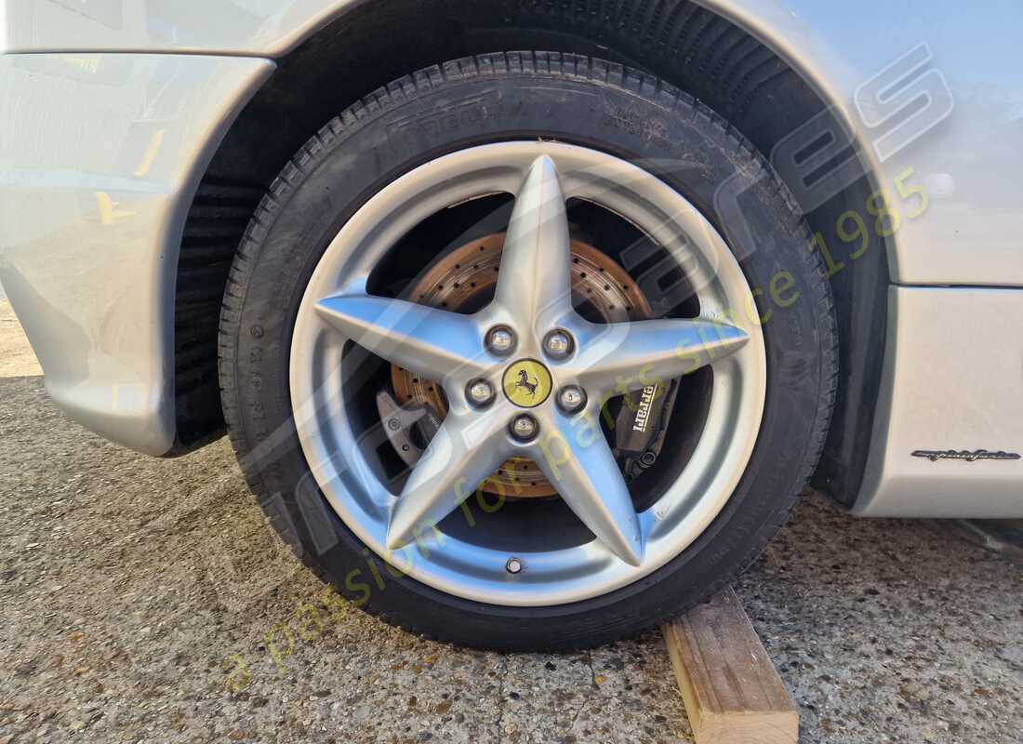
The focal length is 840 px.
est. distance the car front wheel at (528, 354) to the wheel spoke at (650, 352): 12.9 centimeters.
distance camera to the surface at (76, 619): 99.0 centimeters.
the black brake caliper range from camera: 101.1 centimeters.
